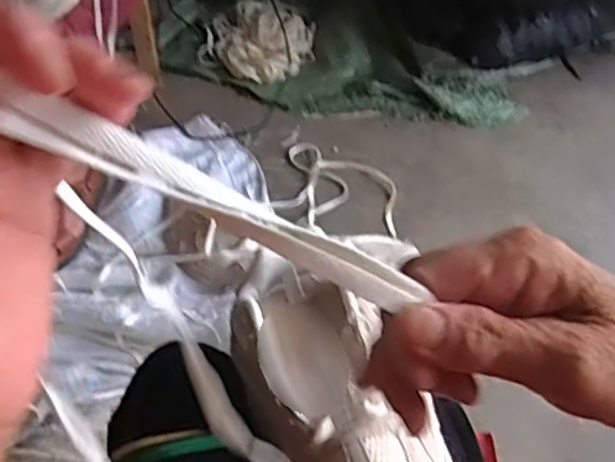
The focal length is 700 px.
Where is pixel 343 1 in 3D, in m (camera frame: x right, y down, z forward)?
(0.094, -0.608, 1.868)

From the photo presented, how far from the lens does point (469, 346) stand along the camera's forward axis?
0.760 ft

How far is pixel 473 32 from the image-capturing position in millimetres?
1665

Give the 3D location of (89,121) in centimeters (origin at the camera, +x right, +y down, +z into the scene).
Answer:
(-6.1, -3.0, 19.1)

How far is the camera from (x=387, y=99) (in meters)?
1.661

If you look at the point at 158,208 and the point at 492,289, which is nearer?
the point at 492,289

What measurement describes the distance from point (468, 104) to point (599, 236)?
0.446 meters

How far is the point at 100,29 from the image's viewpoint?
109.6 centimetres

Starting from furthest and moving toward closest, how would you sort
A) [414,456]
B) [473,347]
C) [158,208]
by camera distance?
[158,208] → [414,456] → [473,347]

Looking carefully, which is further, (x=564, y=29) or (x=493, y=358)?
(x=564, y=29)

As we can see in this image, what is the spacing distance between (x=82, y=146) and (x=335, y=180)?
50.55 inches

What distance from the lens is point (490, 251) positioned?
0.248 meters

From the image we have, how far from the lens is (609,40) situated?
179.5 cm

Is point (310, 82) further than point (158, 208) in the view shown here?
Yes

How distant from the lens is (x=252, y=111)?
1.603 metres

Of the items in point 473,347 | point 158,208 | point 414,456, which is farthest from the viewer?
point 158,208

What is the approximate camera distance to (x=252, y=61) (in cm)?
169.4

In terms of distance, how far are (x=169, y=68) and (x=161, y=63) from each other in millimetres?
33

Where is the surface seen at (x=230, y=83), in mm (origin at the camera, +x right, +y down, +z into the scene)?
(-187, -356, 1679)

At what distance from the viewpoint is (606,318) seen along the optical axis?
0.240 meters

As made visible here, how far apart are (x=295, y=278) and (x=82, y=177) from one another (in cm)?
93.7

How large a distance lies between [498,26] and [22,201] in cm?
160.5
